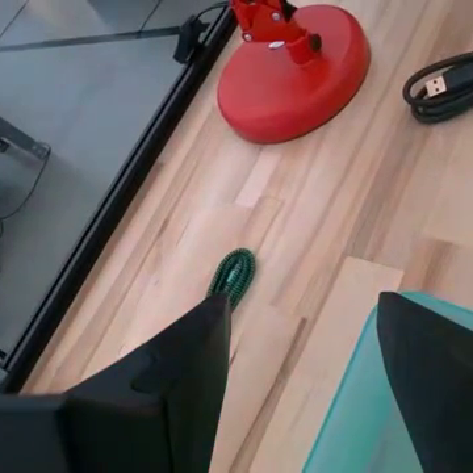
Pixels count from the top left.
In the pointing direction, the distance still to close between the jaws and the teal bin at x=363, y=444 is 3 in.
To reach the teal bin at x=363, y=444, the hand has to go right.
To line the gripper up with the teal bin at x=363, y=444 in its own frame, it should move 2 in to the right and 5 in down.
